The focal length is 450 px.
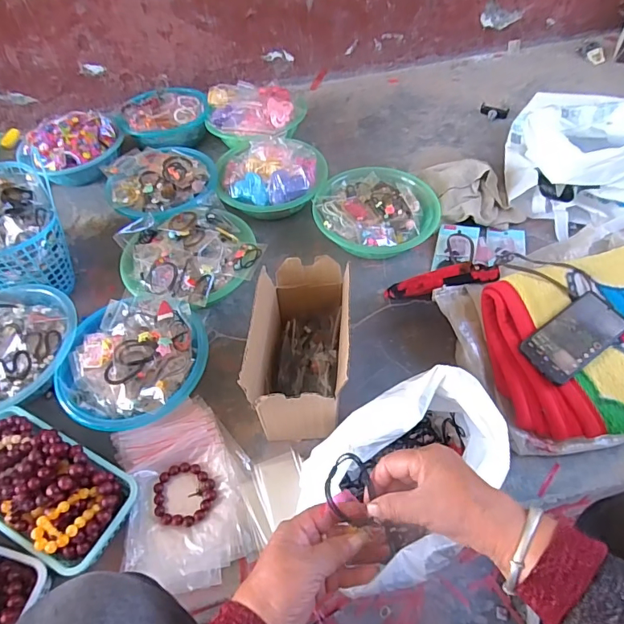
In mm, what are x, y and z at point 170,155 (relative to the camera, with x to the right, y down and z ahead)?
(-304, -335, 966)

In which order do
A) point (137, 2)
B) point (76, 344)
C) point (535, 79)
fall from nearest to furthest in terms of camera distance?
point (76, 344) < point (137, 2) < point (535, 79)

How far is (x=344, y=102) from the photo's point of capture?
1250 millimetres

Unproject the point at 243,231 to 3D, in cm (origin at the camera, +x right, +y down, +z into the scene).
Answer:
(-12.8, -15.1, 84.4)

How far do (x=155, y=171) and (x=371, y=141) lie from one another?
0.535m

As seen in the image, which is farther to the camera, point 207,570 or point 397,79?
point 397,79

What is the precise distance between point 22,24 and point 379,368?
112.2cm

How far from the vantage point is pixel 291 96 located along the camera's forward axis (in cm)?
112.9

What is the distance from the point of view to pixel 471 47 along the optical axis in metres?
1.368

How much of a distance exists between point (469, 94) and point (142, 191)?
93.0 centimetres

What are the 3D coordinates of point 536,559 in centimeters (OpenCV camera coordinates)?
(15.4, 17.0, 31.0)

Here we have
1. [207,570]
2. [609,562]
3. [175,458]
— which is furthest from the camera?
[175,458]

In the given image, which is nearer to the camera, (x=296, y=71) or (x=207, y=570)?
(x=207, y=570)

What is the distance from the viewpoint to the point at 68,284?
0.843m

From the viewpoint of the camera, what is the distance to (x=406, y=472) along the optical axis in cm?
37.8

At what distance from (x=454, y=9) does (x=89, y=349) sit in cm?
132.2

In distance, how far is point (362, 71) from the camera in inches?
52.18

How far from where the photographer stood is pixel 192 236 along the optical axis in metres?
0.814

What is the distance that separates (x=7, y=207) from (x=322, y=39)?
0.912 meters

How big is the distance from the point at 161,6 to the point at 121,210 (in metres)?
0.562

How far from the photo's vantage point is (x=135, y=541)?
597mm

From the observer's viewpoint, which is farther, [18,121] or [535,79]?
[535,79]

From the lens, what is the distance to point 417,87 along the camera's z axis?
4.212 ft
